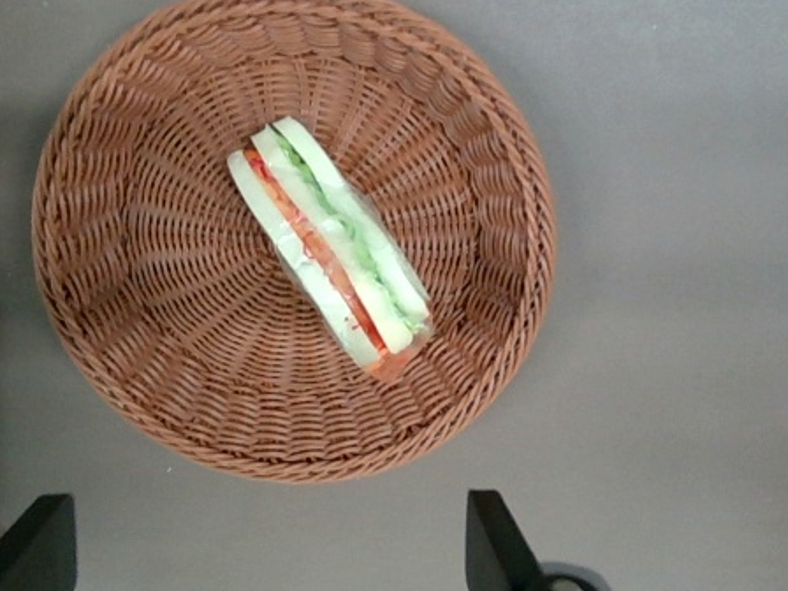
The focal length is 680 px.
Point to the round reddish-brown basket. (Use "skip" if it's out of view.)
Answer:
x=134, y=335
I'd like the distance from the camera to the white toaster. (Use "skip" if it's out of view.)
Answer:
skip
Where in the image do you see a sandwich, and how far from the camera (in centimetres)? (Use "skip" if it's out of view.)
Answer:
x=328, y=245, 34.4 centimetres
